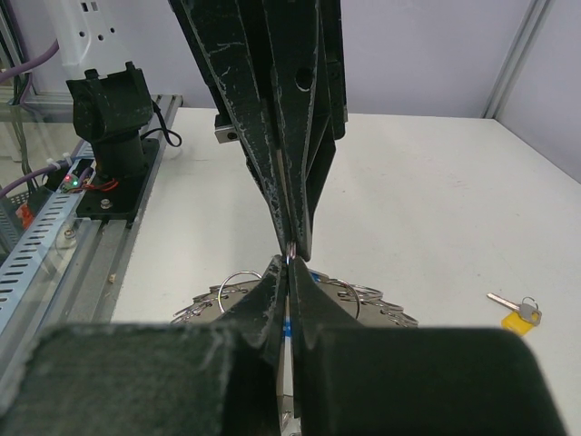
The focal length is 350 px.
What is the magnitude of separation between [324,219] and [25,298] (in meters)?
0.34

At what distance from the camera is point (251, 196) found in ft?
1.61

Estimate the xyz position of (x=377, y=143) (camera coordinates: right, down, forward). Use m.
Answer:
(0.157, -0.140, 0.648)

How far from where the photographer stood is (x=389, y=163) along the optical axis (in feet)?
1.95

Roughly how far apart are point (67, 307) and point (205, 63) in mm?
299

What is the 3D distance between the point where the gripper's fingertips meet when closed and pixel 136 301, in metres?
0.25

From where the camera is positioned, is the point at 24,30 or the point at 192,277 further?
the point at 24,30

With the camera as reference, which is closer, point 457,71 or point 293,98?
point 293,98

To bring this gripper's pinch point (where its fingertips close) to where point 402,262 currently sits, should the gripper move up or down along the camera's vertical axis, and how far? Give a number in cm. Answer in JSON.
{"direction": "down", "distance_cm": 3.2}

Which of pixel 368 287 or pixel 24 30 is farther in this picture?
pixel 24 30

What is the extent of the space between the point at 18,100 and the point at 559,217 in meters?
0.94

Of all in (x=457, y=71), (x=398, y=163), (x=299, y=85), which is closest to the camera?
(x=299, y=85)

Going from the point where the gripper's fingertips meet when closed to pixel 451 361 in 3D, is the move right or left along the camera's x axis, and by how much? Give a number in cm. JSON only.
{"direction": "right", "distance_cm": 1.6}

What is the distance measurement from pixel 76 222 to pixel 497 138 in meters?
0.76

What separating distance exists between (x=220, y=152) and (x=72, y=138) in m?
0.34

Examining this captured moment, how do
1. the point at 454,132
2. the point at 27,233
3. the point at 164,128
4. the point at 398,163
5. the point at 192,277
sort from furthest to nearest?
1. the point at 454,132
2. the point at 398,163
3. the point at 164,128
4. the point at 27,233
5. the point at 192,277

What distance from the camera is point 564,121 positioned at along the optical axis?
2.126 feet

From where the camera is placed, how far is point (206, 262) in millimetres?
390

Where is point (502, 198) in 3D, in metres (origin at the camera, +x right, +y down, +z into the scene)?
(0.326, -0.034, 0.543)

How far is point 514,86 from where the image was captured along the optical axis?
0.76 m

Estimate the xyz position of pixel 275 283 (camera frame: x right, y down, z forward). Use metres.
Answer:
(-0.005, 0.019, 0.107)

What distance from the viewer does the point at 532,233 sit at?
480mm

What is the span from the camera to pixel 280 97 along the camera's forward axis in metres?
0.15

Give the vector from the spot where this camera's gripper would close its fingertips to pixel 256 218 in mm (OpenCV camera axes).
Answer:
(-44, -20, 306)

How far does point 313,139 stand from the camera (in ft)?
0.55

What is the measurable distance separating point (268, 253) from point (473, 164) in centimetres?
42.8

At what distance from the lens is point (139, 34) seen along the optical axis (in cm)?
66.0
